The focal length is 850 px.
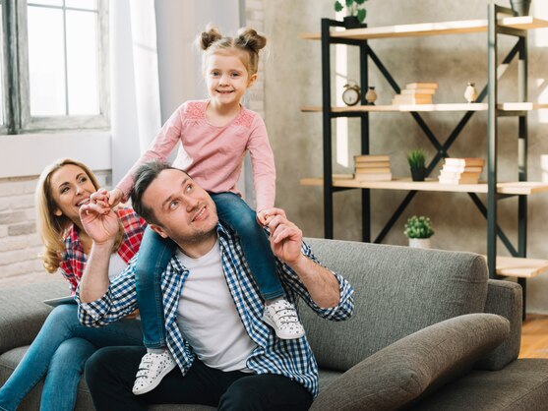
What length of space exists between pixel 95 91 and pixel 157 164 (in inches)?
99.4

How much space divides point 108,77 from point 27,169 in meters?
0.83

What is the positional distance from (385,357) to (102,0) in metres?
3.26

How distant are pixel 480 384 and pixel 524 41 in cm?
294

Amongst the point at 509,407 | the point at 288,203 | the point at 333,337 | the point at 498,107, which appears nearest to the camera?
the point at 509,407

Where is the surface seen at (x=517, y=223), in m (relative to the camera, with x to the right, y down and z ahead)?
(1.39, 0.10, 4.87)

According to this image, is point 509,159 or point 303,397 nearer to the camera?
point 303,397

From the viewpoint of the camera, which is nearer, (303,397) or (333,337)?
(303,397)

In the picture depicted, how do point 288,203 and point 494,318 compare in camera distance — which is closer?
point 494,318

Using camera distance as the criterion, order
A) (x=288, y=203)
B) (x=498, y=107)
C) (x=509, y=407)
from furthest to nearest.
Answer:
(x=288, y=203) > (x=498, y=107) > (x=509, y=407)

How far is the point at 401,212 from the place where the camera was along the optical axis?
525 cm

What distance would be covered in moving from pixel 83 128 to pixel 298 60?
1.68 meters

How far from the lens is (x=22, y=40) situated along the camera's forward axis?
4.18 m

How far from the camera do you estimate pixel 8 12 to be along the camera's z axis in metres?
4.12

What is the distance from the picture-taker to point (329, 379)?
245 cm

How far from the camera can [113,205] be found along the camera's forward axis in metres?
2.33

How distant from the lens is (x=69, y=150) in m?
4.27

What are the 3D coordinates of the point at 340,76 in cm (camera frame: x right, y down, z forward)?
(43, -83, 546)

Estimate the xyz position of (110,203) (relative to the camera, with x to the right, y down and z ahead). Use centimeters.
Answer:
(-44, -1, 231)

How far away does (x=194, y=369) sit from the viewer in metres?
2.26

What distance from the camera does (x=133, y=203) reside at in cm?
227

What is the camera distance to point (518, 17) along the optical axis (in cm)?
439

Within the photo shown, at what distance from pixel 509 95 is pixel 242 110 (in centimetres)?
259
